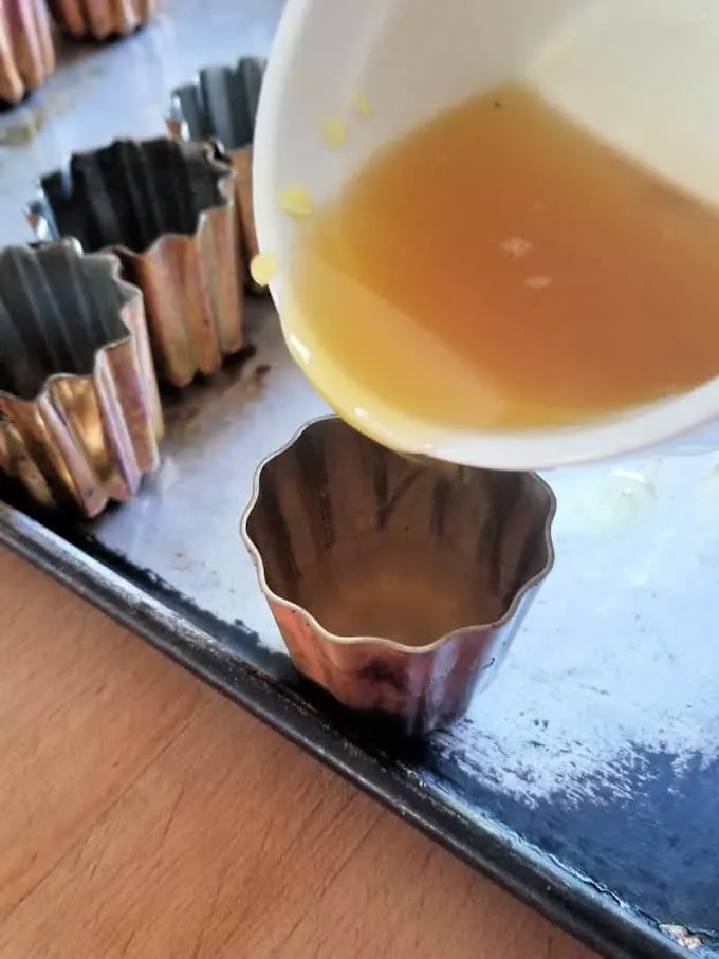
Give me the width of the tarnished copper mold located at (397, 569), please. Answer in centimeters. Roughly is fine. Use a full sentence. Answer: The width across the tarnished copper mold located at (397, 569) works out to 5 cm.
